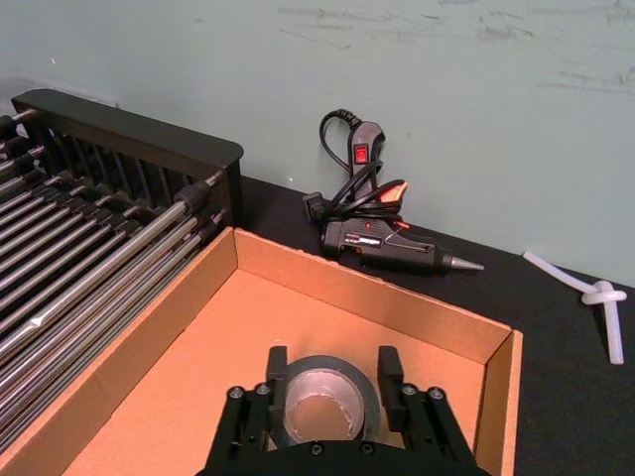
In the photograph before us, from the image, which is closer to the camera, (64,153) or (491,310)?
(491,310)

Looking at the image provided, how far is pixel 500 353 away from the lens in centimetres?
23.0

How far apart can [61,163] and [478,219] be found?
37.4cm

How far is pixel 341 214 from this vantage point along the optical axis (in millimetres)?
298

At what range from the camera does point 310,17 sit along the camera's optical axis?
0.916ft

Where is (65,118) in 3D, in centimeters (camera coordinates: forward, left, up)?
(30.0, 19.7, 9.7)

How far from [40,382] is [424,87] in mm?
286

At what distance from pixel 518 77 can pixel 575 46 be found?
3.3 centimetres

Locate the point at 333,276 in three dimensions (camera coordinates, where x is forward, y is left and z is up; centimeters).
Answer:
(26.3, -0.9, -2.2)

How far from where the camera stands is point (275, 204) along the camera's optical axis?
372mm

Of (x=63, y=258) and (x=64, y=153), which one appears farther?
(x=64, y=153)

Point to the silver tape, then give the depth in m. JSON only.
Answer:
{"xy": [319, 402], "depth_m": 0.228}

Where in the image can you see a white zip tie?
(600, 298)

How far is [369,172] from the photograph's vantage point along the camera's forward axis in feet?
0.95

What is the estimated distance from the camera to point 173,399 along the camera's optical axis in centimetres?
22.6

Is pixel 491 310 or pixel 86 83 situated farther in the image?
pixel 86 83

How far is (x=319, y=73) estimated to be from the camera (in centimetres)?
30.3

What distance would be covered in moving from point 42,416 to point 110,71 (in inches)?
13.68

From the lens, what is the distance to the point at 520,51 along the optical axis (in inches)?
9.36
